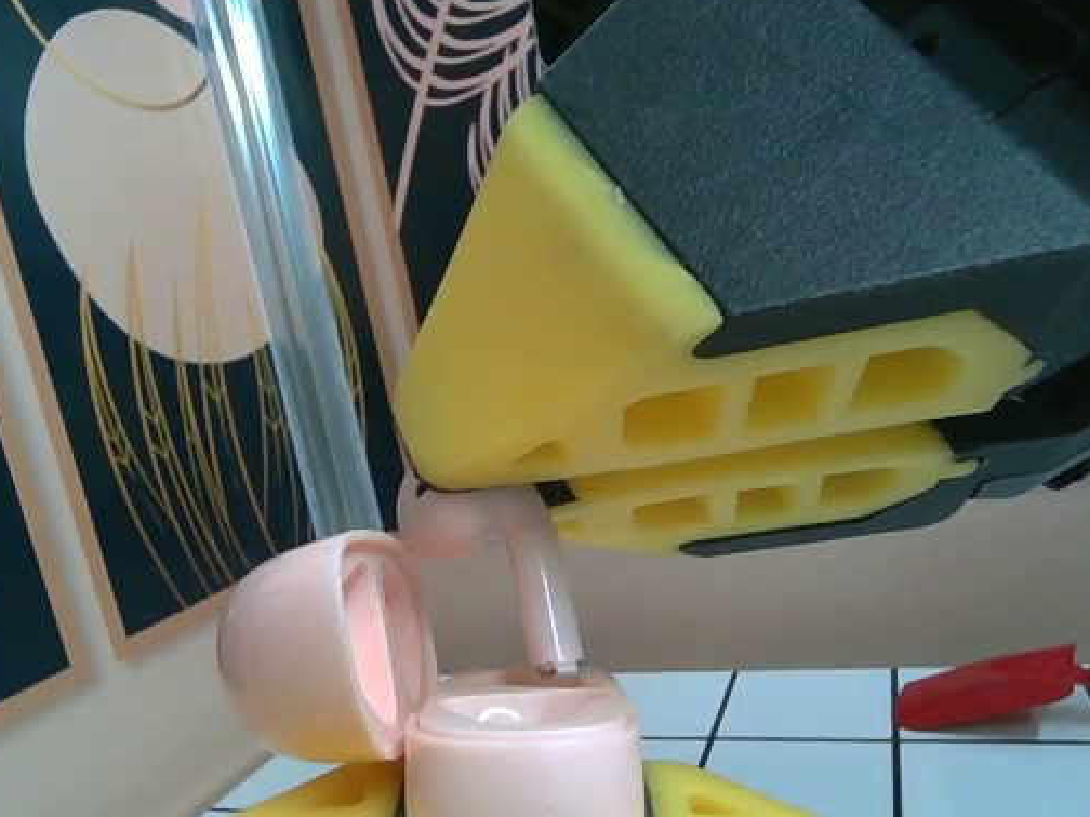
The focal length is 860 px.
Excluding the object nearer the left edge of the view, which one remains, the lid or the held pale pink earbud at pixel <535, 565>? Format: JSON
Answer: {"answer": "the held pale pink earbud"}
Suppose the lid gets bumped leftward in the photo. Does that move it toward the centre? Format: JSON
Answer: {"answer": "no"}
